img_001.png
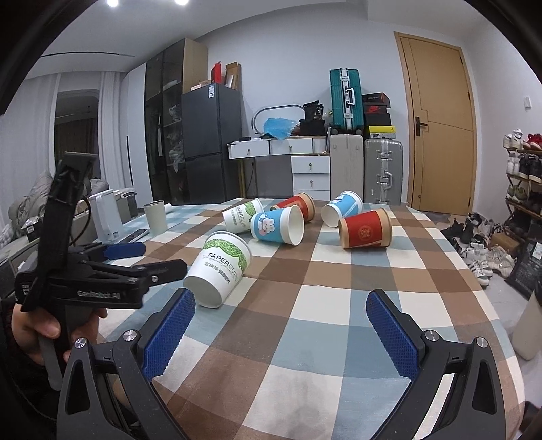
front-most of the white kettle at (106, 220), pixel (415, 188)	white kettle at (106, 220)
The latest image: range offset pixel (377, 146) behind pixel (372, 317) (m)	1.4
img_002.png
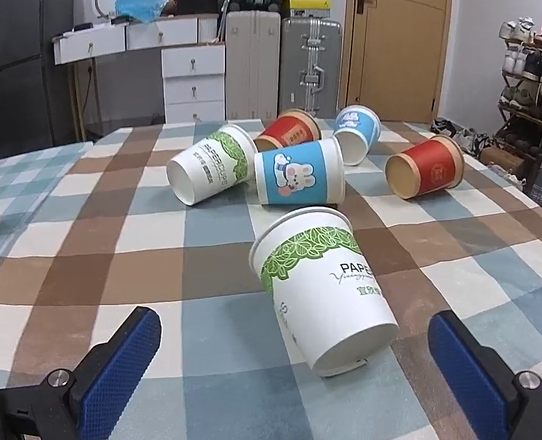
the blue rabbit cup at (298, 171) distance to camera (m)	0.3
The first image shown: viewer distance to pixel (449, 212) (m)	1.9
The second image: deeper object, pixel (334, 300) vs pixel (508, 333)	pixel (508, 333)
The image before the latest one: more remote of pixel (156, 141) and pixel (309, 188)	pixel (156, 141)
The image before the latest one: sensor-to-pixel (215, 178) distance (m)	2.1
